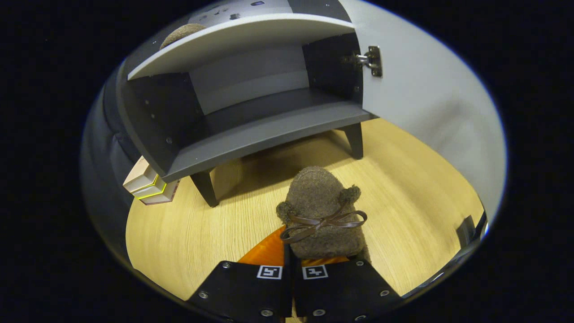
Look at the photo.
(1) Nearer to camera: the surface at x=172, y=134, or the surface at x=202, y=259?
Solution: The surface at x=202, y=259
